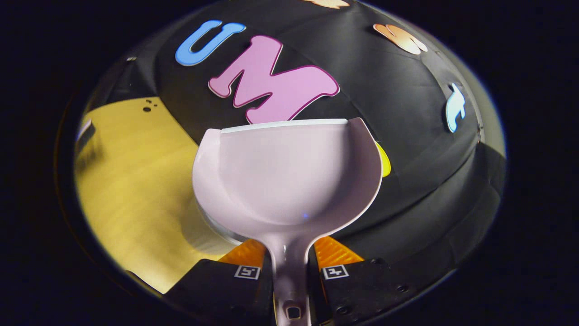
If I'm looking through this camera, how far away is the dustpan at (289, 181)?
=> 5.9 inches.
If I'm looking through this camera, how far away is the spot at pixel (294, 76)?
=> 13.2 inches.
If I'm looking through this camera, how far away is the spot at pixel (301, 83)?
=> 13.5 inches.
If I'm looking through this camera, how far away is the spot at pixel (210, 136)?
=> 5.9 inches.
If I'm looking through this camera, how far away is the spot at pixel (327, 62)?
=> 11.5 inches.
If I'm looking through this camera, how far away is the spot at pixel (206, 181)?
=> 5.0 inches.
